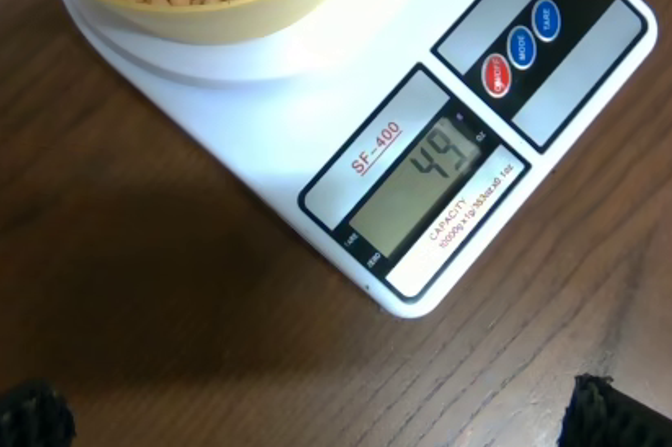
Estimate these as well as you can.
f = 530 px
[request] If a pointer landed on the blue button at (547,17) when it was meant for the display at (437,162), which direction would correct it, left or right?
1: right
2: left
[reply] 2
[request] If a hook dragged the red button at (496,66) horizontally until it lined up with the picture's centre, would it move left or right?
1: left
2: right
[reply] 1
